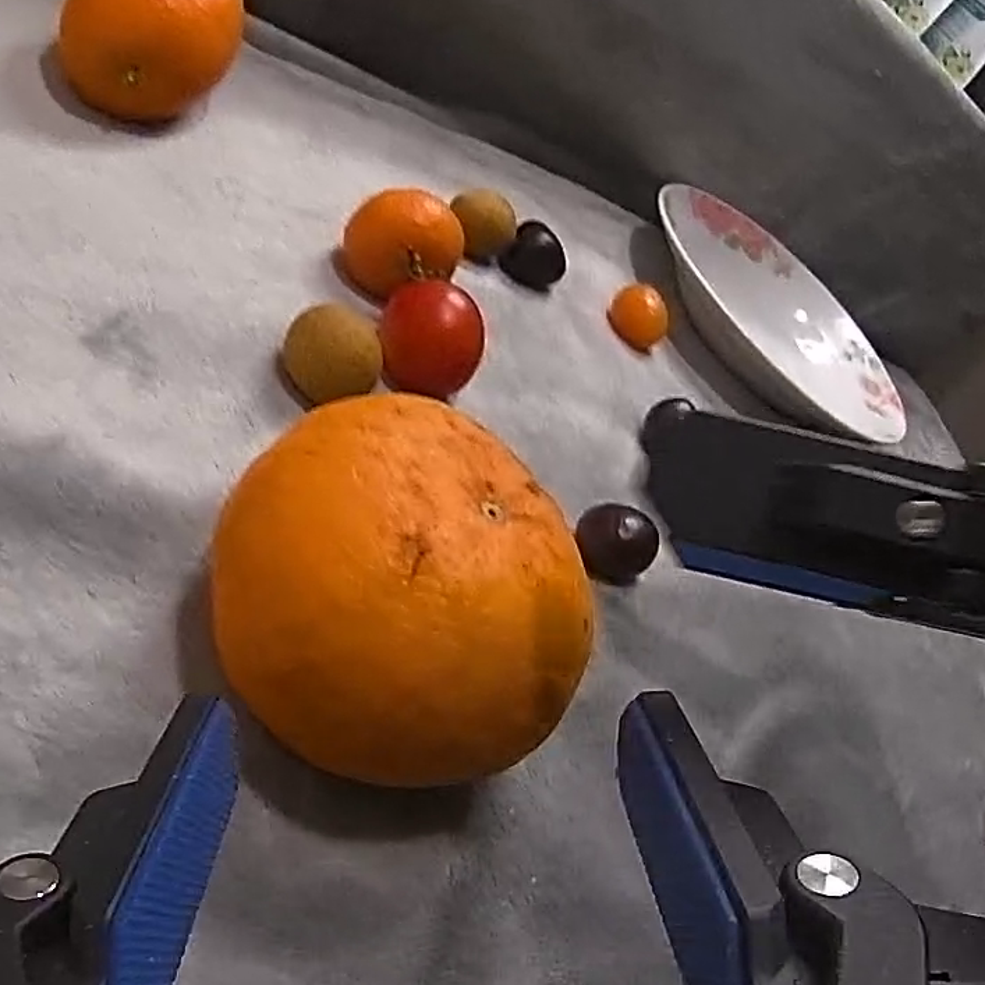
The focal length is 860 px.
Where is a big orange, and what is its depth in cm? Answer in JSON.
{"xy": [399, 592], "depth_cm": 12.7}
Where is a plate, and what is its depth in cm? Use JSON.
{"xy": [779, 328], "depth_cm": 45.4}
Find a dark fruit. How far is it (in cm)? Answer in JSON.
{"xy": [616, 535], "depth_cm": 22.9}
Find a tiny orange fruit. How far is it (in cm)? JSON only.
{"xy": [152, 13], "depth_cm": 22.7}
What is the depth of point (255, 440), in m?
0.202
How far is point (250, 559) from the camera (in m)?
0.135
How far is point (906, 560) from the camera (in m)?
0.100
